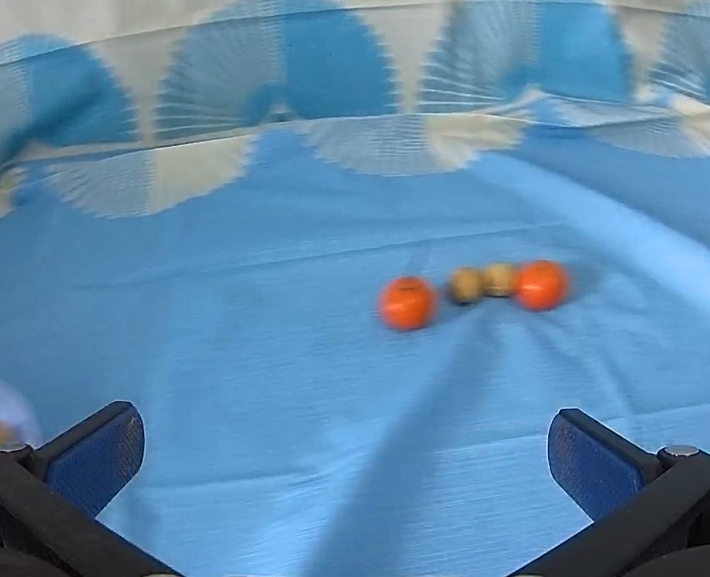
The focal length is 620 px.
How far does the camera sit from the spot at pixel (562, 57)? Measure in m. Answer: about 0.639 meters
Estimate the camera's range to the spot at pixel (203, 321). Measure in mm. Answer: about 451 millimeters
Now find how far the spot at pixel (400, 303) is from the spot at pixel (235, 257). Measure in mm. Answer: about 163 millimeters
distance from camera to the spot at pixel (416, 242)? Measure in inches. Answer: about 19.7 inches
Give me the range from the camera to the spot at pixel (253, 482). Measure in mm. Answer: about 335 millimeters
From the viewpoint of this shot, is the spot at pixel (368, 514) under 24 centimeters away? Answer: no
